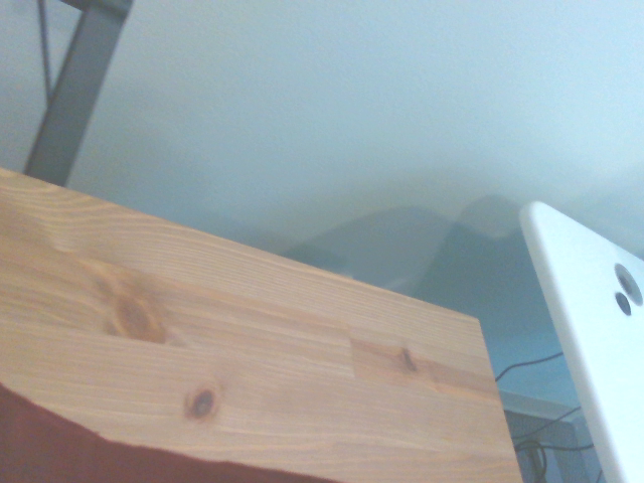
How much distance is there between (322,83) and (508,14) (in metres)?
0.220

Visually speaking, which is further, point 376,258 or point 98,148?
point 376,258

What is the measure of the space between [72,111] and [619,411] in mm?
613

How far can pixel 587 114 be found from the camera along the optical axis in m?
0.840

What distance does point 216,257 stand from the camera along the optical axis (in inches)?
15.99

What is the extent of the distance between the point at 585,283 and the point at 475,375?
1.099ft

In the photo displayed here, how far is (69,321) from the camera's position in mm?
317

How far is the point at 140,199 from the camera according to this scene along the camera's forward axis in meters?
0.834

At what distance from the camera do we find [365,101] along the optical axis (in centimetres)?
75.3

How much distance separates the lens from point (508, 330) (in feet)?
4.514

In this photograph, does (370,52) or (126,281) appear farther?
(370,52)

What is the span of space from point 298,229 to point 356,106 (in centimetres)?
25.3

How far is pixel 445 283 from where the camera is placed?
3.811 feet

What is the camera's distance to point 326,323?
44.7 centimetres

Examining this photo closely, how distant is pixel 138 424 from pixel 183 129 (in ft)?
1.625

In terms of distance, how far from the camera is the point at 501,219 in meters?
1.018

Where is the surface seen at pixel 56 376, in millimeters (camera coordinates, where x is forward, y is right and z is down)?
(299, -128, 62)

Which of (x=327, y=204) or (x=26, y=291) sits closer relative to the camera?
(x=26, y=291)

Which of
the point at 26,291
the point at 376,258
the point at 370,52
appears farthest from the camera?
the point at 376,258

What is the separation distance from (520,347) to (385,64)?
959 millimetres

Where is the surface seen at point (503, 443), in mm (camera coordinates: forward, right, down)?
(521, 156, 165)

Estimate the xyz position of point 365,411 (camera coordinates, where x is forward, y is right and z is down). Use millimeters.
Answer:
(429, 33, 114)

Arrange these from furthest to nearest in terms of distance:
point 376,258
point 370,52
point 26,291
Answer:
point 376,258 > point 370,52 > point 26,291
